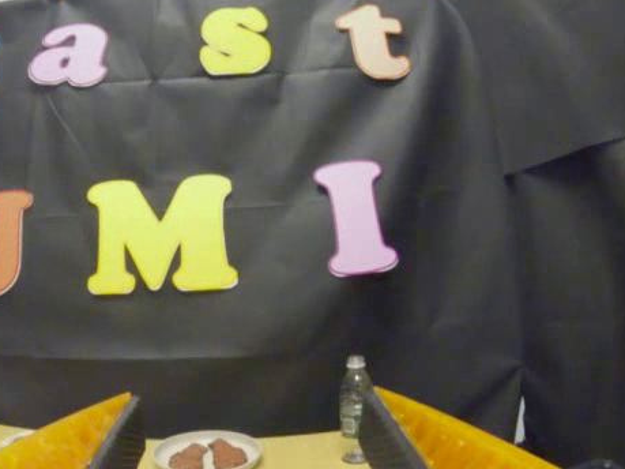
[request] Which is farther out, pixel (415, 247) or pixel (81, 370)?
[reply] Pixel (415, 247).
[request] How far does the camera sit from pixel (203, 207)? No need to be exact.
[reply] 41 in.
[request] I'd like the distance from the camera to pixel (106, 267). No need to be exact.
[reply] 38 in.
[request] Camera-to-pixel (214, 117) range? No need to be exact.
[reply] 42 in.
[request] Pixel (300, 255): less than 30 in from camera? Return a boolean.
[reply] False
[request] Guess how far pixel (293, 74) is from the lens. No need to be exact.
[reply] 45 in.
